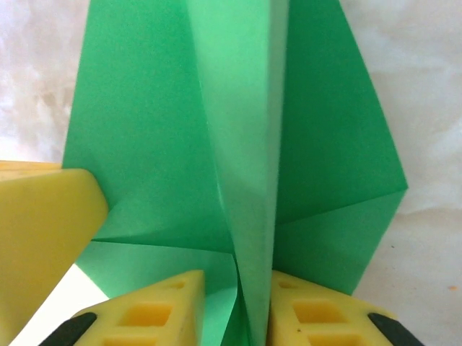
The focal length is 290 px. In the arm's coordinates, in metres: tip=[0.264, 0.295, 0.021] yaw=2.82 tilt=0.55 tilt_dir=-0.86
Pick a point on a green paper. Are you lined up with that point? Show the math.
Green paper: pixel (120, 268)
Where the gripper would land: (240, 274)
Error right in the image ≈ -0.050 m
Error up in the image ≈ -0.006 m, ignoring height (the point only appears above the landing spot because of the viewpoint)
Image right, in the arm's axes = (cos(yaw), sin(yaw)) = (cos(2.82), sin(2.82)) = (-0.949, 0.316)
Image up, in the arm's axes = (-sin(yaw), cos(yaw)) = (-0.316, -0.949)
Move = error right · image right + error up · image up = -0.050 · (-0.949, 0.316) + (-0.006) · (-0.316, -0.949) = (0.049, -0.010) m
Target = tip + move = (0.264, 0.295) + (0.049, -0.010) = (0.313, 0.285) m
Distance to move = √(0.049² + (-0.010)²) = 0.050 m
Lined up (within 0.02 m)? 0.050 ≥ 0.02, so no
